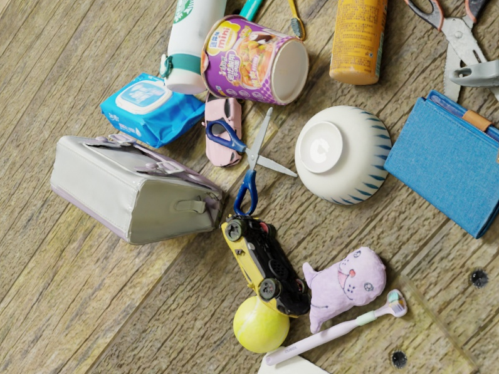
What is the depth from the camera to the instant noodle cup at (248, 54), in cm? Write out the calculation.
Edge pixels: (201, 59), (308, 59)
True size parallel to the image plane ≈ 13.5 cm
Apparent size = 308 − 201 = 107 px
Focal length ≈ 580 px
Depth = focal length × true size / apparent size = 580 × 13.5 / 107 = 73.2 cm
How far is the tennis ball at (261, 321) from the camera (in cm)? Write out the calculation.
Edge pixels: (236, 310), (283, 342)
True size parallel to the image plane ≈ 6.6 cm
Apparent size = √((283 − 236)² + (342 − 310)²) = 57 px
Depth = focal length × true size / apparent size = 580 × 6.6 / 57 = 67.2 cm
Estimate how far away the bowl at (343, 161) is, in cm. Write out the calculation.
Edge pixels: (344, 105), (344, 205)
True size parallel to the image plane ≈ 11.4 cm
Apparent size = 205 − 105 = 100 px
Depth = focal length × true size / apparent size = 580 × 11.4 / 100 = 66.1 cm
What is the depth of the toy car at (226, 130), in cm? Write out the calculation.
Edge pixels: (221, 98), (227, 166)
True size parallel to the image plane ≈ 9.4 cm
Apparent size = √((227 − 221)² + (166 − 98)²) = 68 px
Depth = focal length × true size / apparent size = 580 × 9.4 / 68 = 80.2 cm
